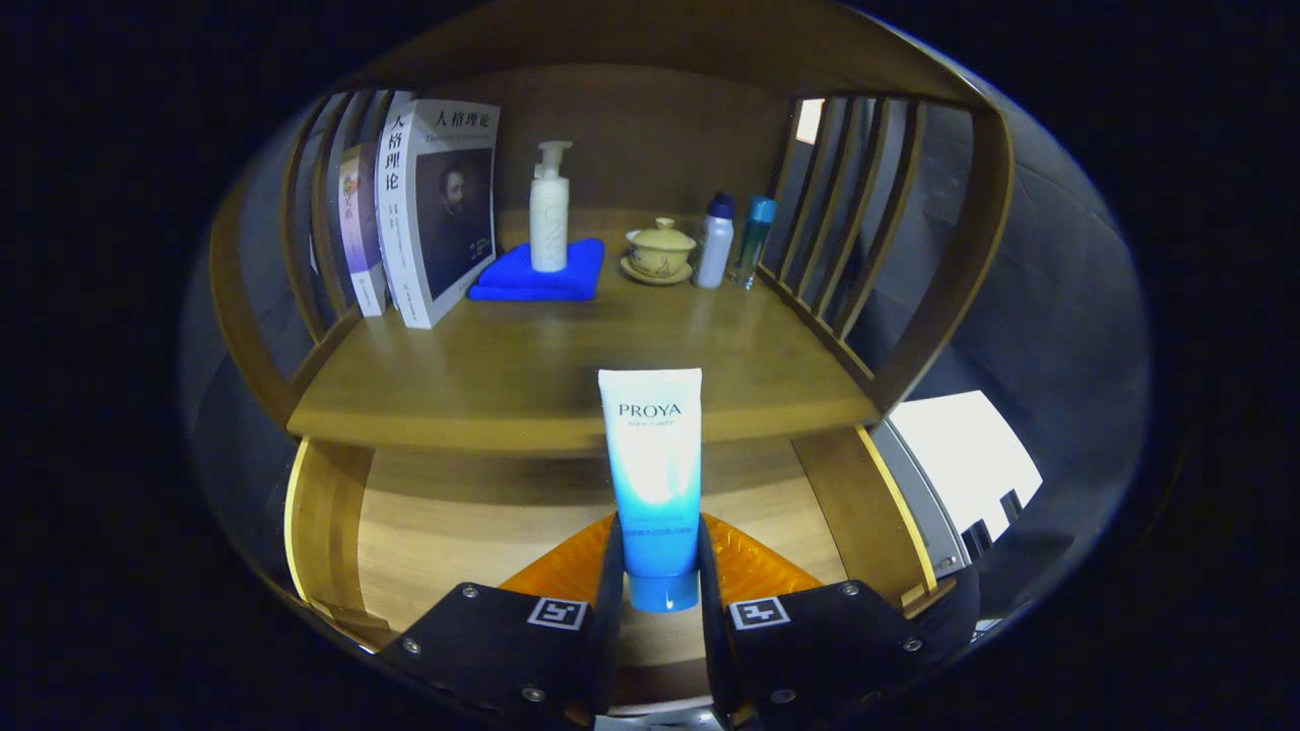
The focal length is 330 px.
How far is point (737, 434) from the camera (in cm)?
21.9
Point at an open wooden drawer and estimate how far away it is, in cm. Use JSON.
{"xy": [427, 528], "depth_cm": 21.8}
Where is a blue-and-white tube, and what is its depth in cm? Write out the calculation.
Pixel: (652, 467)
Edge pixels: (614, 490), (701, 490)
Apparent size = 701 - 614 = 87 px
Actual size ≈ 3.4 cm
Depth = focal length · actual size / apparent size = 330 · 3.4 / 87 = 12.9 cm
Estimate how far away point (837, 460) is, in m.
0.28
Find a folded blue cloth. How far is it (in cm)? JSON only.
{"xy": [540, 282], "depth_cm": 31.2}
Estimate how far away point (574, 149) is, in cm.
31.1
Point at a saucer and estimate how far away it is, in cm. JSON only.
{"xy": [647, 279], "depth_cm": 35.7}
